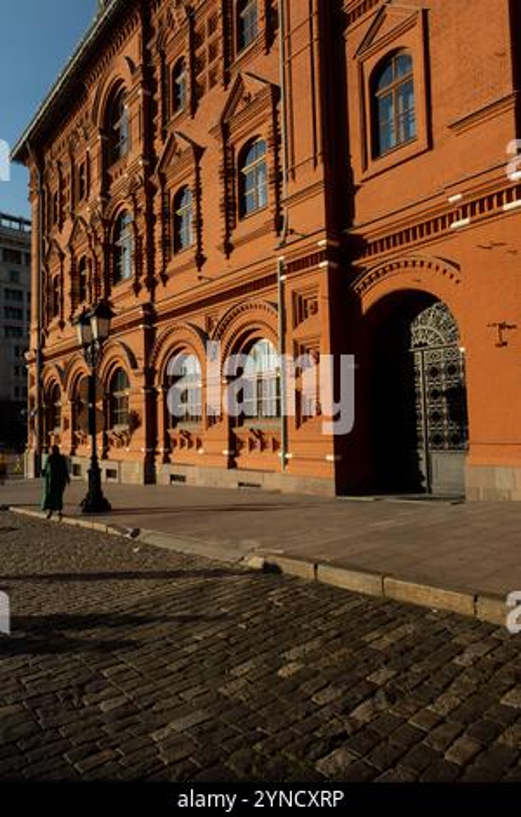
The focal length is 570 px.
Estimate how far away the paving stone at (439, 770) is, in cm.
268.0
